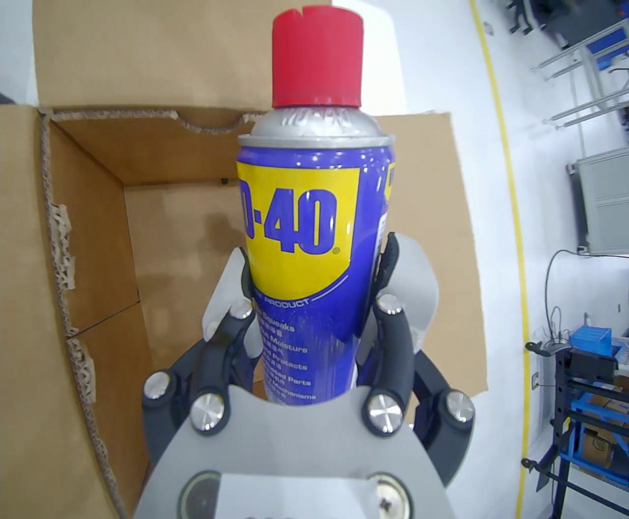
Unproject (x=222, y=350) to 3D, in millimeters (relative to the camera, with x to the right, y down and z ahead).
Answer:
(-28, 31, 75)

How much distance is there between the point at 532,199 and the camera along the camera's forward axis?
1.81 metres

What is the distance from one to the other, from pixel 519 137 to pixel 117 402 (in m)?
2.73

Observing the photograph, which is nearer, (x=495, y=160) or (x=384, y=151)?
(x=384, y=151)

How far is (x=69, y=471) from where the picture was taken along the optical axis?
130 mm

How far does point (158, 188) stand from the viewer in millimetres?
291

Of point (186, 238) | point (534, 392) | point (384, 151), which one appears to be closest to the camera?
point (384, 151)

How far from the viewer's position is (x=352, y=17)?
6.9 centimetres

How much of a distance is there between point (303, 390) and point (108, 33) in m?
0.26

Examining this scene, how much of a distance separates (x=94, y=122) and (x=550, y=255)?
9.277ft

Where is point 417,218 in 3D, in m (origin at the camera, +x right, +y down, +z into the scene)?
(0.107, -0.034, 0.226)

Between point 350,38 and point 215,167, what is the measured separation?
0.24m

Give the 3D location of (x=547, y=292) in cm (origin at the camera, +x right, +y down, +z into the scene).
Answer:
(200.4, 32.5, 181.6)

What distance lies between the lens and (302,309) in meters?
0.10

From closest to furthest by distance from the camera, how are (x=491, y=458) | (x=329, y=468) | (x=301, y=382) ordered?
(x=329, y=468), (x=301, y=382), (x=491, y=458)

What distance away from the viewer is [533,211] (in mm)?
1802

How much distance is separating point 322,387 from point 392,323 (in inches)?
2.37

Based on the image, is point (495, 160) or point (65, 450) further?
point (495, 160)

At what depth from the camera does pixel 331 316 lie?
0.10 metres

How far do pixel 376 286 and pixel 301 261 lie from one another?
0.04 m

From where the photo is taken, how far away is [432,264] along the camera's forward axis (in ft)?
0.75

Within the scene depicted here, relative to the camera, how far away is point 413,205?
0.740ft

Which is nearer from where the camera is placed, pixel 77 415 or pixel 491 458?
pixel 77 415
